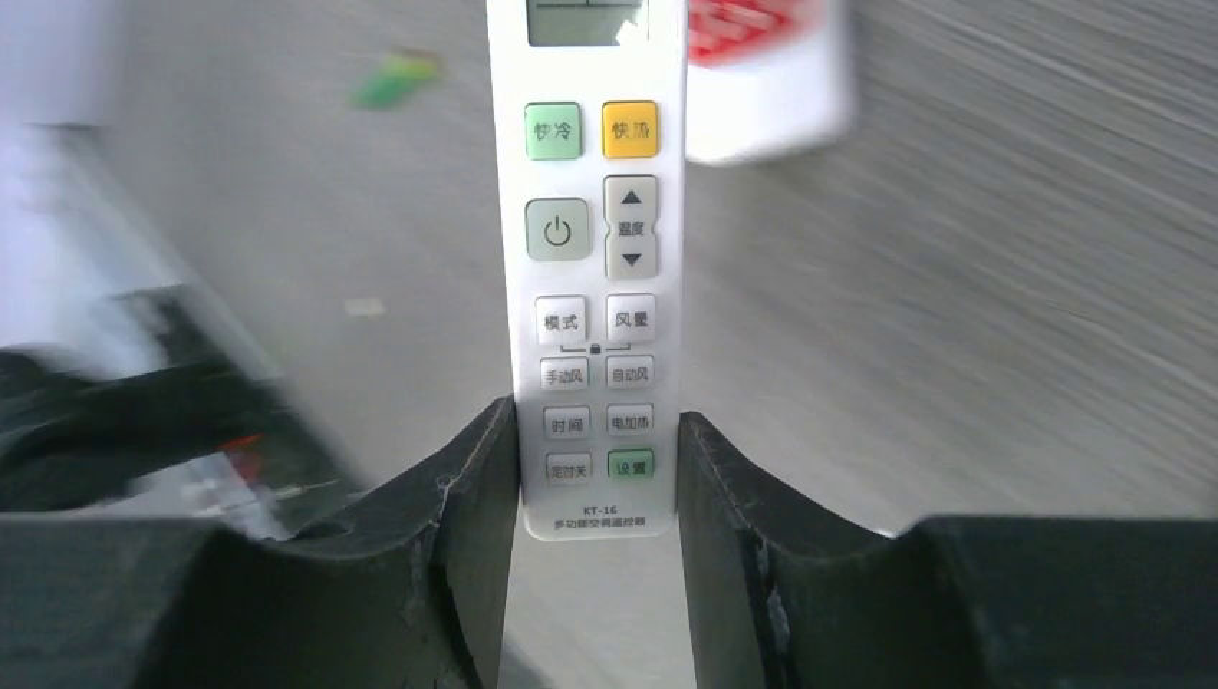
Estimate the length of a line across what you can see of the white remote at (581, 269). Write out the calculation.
Actual span ≈ 3.4 cm
Edges: (506, 269), (681, 269)
Span in pixels = 681 − 506 = 175 px
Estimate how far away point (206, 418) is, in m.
0.378
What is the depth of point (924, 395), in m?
0.202
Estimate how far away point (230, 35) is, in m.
0.385
